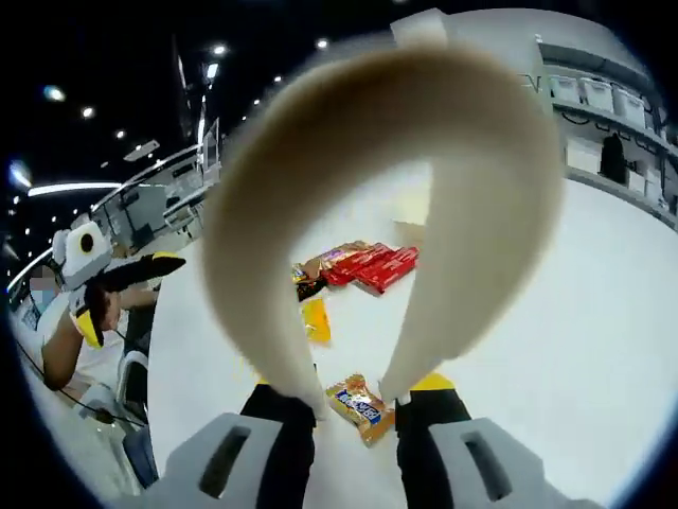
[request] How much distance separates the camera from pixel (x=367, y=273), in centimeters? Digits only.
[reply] 23.6
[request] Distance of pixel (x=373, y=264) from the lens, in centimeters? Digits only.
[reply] 24.7
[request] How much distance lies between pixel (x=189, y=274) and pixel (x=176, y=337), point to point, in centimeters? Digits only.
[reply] 20.0
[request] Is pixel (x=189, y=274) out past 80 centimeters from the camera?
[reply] No
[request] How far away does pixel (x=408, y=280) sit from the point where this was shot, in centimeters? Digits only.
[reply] 23.4
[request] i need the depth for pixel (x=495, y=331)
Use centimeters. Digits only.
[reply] 15.3
